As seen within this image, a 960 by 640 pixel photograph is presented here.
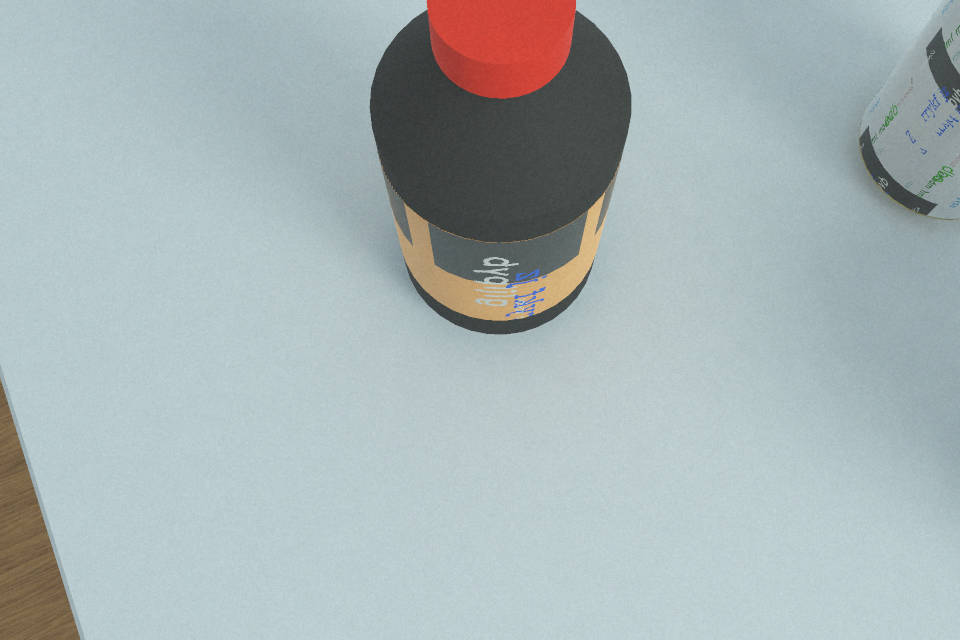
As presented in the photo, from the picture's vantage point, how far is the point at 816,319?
31.2 cm

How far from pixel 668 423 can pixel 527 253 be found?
0.087m

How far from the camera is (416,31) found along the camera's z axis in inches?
8.89

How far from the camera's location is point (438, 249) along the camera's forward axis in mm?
254

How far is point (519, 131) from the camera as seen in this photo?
0.697 ft

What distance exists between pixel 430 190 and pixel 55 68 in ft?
0.622

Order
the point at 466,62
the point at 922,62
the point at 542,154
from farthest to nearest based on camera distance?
the point at 922,62, the point at 542,154, the point at 466,62

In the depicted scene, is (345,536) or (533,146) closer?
(533,146)

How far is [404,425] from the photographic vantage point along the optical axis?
30.3 cm

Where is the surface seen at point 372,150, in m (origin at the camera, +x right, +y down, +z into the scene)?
(-0.036, -0.057, 0.332)

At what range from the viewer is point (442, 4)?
19.7cm

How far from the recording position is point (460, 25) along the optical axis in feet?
0.641

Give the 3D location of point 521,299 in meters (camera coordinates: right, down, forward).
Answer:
(0.012, -0.006, 0.280)

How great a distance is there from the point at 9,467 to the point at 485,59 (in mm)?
1092

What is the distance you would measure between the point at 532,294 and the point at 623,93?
69 mm

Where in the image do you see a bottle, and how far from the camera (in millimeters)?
(500, 155), 216 millimeters

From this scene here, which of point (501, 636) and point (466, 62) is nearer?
point (466, 62)

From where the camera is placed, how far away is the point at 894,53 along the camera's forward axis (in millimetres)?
340
